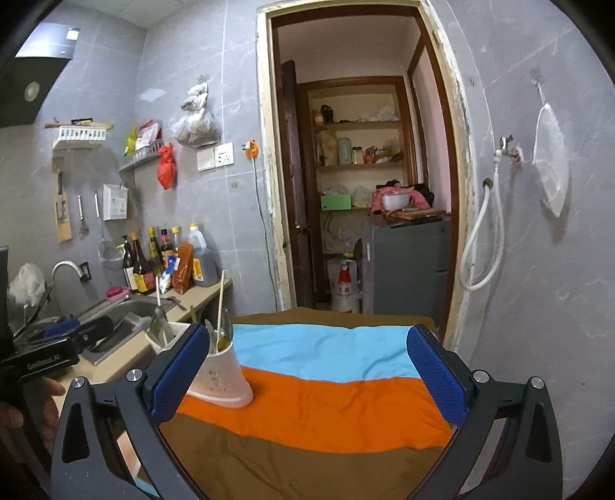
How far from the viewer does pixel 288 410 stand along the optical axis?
32.9cm

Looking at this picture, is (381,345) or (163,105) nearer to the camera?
(381,345)

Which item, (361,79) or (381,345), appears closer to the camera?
(381,345)

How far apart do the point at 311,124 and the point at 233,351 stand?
2011 millimetres

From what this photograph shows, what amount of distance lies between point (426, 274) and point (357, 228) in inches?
38.56

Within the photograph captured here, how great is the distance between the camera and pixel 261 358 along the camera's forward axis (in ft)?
1.48

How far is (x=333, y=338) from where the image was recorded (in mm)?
489

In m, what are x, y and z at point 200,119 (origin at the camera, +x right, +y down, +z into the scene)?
(-0.392, -0.516, 0.716)

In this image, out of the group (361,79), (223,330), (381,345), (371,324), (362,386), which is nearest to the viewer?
(223,330)

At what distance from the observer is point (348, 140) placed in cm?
190.0

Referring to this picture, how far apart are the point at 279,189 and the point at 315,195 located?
1.19 metres

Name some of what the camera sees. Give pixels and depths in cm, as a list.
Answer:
- cloth (327, 385): 38.2 cm
- caddy (223, 381): 31.6 cm
- hose (481, 246): 69.7 cm

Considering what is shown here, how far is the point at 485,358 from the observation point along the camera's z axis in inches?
26.86

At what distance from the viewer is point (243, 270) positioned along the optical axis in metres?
0.94

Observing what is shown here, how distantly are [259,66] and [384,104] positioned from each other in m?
1.54

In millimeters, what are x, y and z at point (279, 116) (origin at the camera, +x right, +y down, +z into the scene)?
(-100, -555, 813)

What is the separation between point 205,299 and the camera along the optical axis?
78.5 cm

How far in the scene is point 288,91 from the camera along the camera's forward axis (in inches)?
51.55
